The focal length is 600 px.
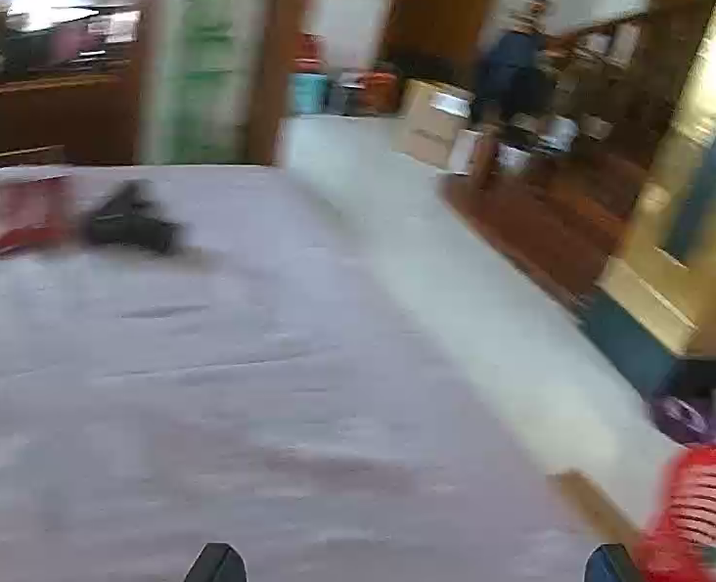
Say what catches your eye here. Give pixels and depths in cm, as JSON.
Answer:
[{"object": "gold pillar", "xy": [705, 137], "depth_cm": 174.1}, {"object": "pale pink tablecloth", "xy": [226, 430], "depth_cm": 38.8}]

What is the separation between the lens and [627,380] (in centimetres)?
206.6

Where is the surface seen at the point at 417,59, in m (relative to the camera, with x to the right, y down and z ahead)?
(0.452, -1.965, 4.795)

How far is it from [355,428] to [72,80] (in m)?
0.75

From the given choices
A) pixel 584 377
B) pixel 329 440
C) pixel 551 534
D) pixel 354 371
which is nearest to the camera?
pixel 551 534

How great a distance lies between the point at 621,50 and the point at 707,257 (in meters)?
1.90

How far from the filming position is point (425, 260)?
2.55 m

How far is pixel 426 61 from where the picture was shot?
15.823 ft

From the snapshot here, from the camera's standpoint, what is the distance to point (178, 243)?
1.960ft

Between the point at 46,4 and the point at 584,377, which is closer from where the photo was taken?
the point at 46,4

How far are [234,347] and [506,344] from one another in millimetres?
1748

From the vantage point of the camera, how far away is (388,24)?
15.160 ft

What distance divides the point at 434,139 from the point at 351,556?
3500 mm

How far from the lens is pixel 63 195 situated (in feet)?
2.08

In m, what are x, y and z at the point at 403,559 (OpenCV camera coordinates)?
(0.025, 0.153, 0.320)

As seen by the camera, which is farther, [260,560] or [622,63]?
[622,63]

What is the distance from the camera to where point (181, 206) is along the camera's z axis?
680 millimetres

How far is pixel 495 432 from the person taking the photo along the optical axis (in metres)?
0.43
